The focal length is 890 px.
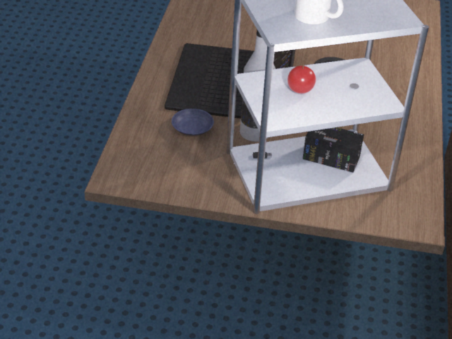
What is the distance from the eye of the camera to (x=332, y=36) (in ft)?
5.75

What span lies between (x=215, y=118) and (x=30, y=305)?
2.650 ft

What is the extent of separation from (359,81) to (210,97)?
1.482 ft

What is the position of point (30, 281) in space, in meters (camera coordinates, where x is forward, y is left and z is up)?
(2.633, 0.578, -0.331)

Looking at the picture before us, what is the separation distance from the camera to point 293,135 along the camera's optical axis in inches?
87.54

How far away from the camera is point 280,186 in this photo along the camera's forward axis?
2050mm

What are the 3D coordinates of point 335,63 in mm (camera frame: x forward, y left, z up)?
(2066, -254, 247)

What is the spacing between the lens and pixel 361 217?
200.4cm

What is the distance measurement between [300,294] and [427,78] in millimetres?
731

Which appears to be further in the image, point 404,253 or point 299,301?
point 404,253

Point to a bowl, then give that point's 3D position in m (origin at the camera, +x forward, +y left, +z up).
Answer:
[192, 121], at (2.241, 0.085, 0.120)

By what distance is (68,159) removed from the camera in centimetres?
306.3

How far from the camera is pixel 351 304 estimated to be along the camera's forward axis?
261.9 centimetres

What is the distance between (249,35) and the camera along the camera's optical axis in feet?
8.44

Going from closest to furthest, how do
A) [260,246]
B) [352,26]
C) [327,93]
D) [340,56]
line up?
1. [352,26]
2. [327,93]
3. [340,56]
4. [260,246]

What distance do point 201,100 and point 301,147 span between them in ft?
1.00

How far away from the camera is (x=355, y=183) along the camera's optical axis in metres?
2.07

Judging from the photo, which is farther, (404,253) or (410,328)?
(404,253)
